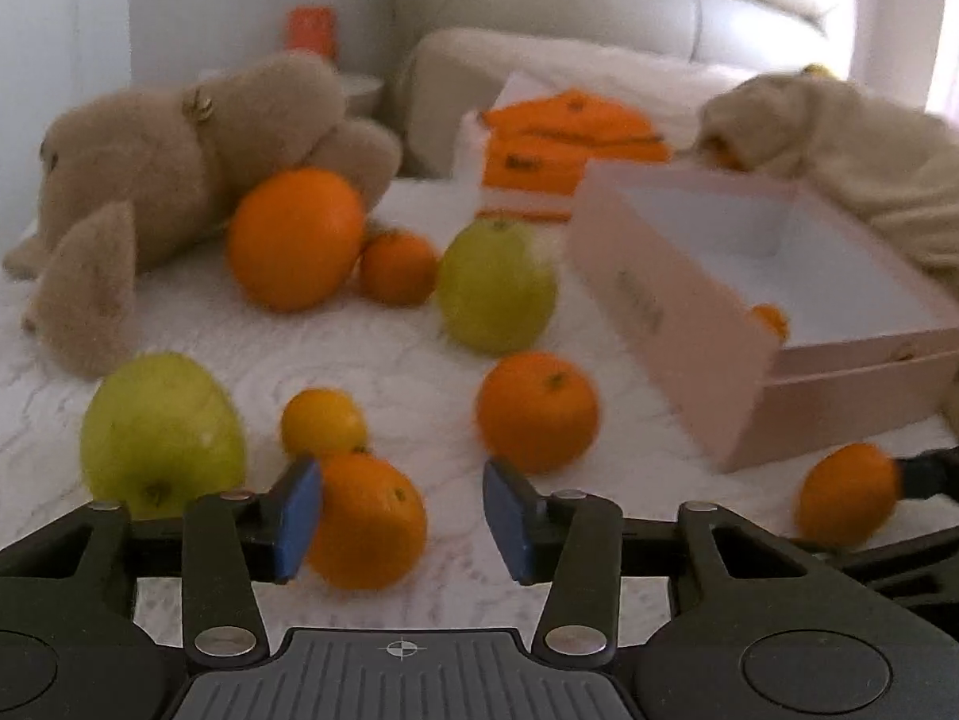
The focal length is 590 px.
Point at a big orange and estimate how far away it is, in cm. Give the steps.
Position in the image: (294, 239)
Edge pixels: (262, 304), (328, 172)
Apparent span = √((328 - 262)² + (304 - 172)²) = 148 px
Physical span ≈ 7.5 cm
Depth = focal length × physical span / apparent span = 590 × 7.5 / 148 = 29.9 cm
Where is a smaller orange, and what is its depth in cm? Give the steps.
Position in the image: (399, 261)
Edge pixels: (393, 306), (404, 230)
Apparent span = √((404 - 393)² + (306 - 230)²) = 77 px
Physical span ≈ 3.9 cm
Depth = focal length × physical span / apparent span = 590 × 3.9 / 77 = 29.9 cm
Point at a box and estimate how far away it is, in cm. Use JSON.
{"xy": [677, 250], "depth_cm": 24.8}
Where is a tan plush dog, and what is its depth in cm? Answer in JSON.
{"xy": [144, 172], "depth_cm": 27.3}
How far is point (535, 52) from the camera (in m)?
1.069
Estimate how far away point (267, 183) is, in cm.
28.8
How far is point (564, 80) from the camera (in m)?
0.832
